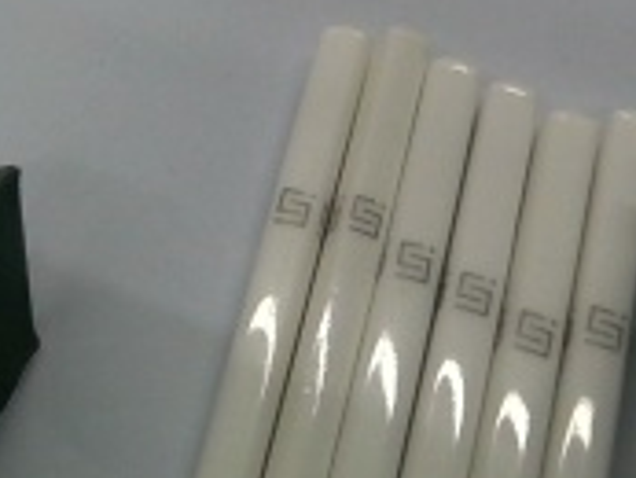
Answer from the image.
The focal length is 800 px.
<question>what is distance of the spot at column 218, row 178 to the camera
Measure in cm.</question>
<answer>Roughly 11.0cm.</answer>
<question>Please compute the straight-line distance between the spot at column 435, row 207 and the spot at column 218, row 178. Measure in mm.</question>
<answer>Roughly 30mm.</answer>
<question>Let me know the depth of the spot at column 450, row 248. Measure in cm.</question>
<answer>Roughly 10.3cm.</answer>
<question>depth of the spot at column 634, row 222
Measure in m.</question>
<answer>Roughly 0.105m.</answer>
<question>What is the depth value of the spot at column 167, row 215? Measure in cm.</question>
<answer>Roughly 10.8cm.</answer>
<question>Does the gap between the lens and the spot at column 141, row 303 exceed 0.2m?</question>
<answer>No.</answer>
